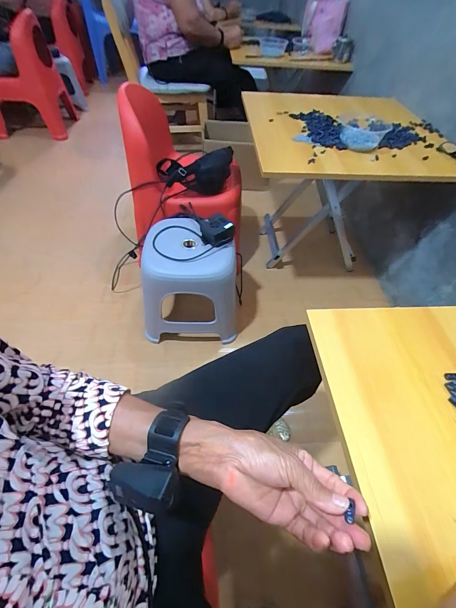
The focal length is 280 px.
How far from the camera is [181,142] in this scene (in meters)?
1.836

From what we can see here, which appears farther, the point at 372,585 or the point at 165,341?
the point at 165,341

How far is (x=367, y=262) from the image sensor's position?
123.1cm

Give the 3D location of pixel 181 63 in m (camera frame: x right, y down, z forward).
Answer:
(-0.242, -1.241, 1.447)

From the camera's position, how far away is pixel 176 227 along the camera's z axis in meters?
0.841

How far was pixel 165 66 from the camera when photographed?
5.054 ft

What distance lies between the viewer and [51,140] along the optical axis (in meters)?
1.927

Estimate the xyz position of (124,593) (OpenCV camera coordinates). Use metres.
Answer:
(-0.098, 0.273, 0.264)

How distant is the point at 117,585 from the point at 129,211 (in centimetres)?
135.9

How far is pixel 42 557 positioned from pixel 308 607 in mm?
609

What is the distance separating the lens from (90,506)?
277 millimetres

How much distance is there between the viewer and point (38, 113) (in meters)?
1.844

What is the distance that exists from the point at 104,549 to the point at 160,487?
94 millimetres

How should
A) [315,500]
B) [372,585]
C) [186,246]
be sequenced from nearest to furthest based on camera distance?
[315,500], [372,585], [186,246]

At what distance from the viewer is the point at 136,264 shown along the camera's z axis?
1158 mm

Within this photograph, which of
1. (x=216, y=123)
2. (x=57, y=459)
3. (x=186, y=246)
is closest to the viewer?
(x=57, y=459)

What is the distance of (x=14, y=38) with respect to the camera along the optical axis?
1.607 metres

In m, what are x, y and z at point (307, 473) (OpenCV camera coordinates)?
(0.072, 0.155, 0.255)

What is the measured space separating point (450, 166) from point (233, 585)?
1.119m

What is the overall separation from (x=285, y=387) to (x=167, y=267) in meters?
0.469

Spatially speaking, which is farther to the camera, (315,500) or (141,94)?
(141,94)

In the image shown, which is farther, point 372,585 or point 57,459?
point 372,585

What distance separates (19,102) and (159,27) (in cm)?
106.3
